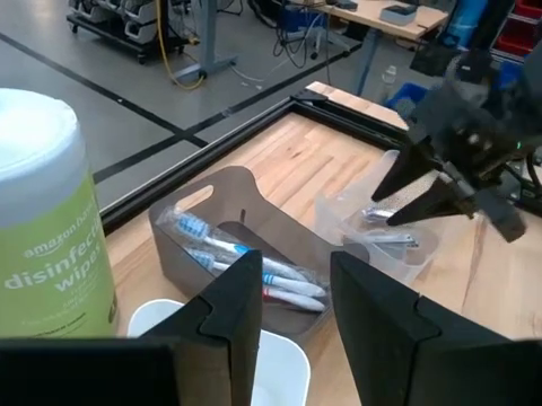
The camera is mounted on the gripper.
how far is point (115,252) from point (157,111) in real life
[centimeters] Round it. 213 centimeters.
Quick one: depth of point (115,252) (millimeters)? 405 millimeters.
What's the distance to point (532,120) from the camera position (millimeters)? 283 millimeters.
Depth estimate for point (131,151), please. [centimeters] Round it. 200 centimeters.
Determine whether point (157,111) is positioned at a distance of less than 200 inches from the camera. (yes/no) Yes.
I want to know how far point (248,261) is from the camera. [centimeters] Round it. 10 centimeters.
